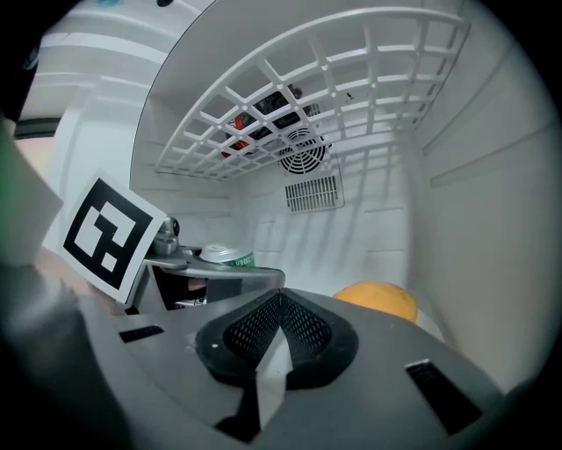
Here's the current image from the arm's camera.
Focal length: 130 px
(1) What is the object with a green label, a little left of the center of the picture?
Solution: A can
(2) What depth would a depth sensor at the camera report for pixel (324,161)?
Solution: 19.0 cm
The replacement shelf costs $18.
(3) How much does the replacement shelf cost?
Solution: The replacement shelf costs $18.
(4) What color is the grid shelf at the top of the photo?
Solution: White
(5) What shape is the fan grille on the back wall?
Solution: The fan grille is round.
